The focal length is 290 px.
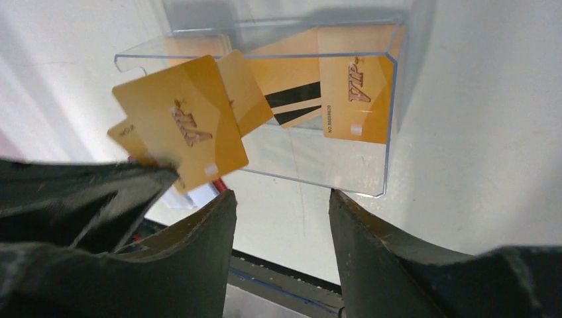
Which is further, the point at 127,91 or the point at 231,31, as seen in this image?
the point at 231,31

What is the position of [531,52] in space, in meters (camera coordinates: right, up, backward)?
(0.137, 0.059, -0.155)

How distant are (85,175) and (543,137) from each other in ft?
0.917

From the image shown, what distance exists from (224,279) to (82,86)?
362mm

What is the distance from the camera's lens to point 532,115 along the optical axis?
174 millimetres

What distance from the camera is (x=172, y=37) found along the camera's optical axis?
0.251 m

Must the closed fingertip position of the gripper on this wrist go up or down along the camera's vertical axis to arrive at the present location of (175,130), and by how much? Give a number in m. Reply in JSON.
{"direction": "up", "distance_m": 0.034}

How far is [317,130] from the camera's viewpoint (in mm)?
246

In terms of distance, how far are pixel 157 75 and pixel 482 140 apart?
210 mm

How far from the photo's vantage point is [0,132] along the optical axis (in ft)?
1.960

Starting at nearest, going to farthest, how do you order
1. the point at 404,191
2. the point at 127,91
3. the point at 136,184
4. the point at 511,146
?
the point at 127,91 → the point at 136,184 → the point at 511,146 → the point at 404,191

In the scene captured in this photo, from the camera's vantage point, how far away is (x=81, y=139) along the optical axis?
17.97 inches

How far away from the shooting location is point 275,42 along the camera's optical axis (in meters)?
0.211

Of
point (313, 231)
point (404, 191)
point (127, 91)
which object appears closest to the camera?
point (127, 91)

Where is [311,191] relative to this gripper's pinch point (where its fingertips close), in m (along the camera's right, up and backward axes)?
(0.031, -0.016, -0.154)

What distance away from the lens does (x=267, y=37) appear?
0.214 meters

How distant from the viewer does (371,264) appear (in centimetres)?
7.9

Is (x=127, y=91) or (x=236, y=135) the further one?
(x=236, y=135)

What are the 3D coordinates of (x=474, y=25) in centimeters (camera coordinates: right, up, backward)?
(10.7, 7.6, -15.8)

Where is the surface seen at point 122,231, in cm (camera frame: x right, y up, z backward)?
(-10.3, -4.6, -18.2)

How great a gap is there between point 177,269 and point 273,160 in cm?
23.3

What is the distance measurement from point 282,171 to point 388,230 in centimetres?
21.5

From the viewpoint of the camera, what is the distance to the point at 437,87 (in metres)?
0.187

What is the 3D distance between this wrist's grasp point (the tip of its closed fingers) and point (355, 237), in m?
0.060

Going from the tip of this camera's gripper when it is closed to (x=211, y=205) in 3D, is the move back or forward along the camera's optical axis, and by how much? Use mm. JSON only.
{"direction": "back", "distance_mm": 32}

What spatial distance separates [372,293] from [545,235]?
23.1 centimetres

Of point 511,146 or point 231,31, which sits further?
point 231,31
